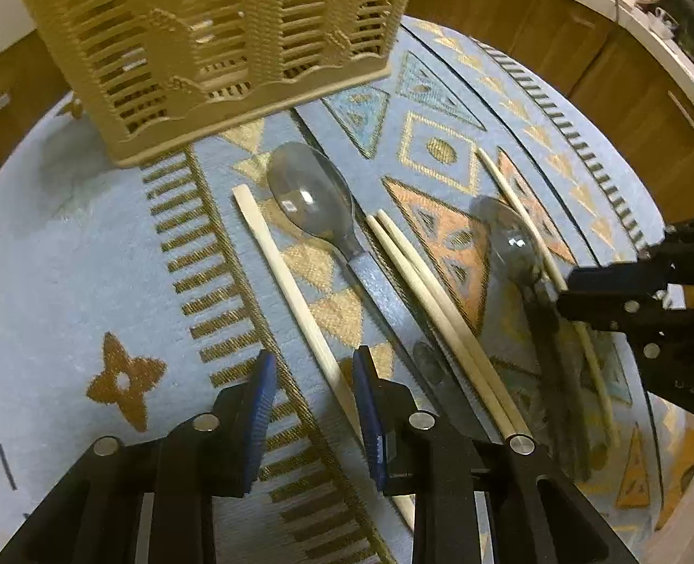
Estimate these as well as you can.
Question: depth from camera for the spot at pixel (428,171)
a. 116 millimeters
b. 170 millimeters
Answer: b

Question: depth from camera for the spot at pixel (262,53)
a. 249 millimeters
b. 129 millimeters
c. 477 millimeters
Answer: b

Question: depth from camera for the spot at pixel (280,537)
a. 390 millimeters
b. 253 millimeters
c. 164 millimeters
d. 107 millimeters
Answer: d

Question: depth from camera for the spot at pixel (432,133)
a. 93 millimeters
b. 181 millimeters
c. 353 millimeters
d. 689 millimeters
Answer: b

